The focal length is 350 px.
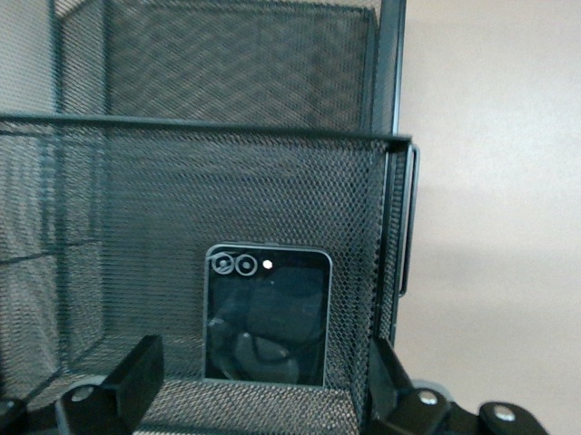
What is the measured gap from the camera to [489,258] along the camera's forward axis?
342 millimetres

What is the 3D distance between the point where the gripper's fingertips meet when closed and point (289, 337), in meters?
0.04

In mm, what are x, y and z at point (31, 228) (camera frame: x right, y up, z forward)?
(-183, -7, 244)

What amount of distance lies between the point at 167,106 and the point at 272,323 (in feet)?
0.76

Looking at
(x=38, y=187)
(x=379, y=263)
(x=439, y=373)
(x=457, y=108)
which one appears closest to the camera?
(x=379, y=263)

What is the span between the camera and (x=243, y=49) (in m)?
0.32

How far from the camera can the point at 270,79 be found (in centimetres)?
32.2

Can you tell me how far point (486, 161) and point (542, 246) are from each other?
0.10 meters

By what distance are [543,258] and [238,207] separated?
300mm

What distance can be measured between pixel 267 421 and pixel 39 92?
279mm

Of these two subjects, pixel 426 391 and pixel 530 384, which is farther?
pixel 530 384

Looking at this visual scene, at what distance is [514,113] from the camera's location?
1.071ft

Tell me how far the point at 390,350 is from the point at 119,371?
0.10 m

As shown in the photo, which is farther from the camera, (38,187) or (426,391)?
(38,187)

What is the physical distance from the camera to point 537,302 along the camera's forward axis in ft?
1.14

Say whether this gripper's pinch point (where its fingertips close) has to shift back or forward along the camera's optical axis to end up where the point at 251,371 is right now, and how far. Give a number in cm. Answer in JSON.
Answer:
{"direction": "forward", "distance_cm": 4.5}

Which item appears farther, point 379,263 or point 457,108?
point 457,108

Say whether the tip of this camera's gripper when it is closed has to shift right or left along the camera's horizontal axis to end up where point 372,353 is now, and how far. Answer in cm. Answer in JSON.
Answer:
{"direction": "right", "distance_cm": 4.3}

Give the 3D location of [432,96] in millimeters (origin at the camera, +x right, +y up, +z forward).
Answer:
(130, 114, 325)

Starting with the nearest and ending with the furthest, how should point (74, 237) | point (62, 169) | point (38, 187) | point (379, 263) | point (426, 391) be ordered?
point (426, 391) < point (379, 263) < point (38, 187) < point (62, 169) < point (74, 237)

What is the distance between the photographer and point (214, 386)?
0.884 feet

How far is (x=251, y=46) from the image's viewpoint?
1.047ft

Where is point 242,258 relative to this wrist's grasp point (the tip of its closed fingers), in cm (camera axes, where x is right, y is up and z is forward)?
(-1.8, 3.7, 3.8)

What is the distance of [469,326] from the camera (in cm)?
35.0

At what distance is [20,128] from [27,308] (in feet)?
0.41

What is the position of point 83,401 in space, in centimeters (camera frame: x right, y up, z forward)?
(-6.2, -5.4, 10.3)

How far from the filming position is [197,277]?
32.9cm
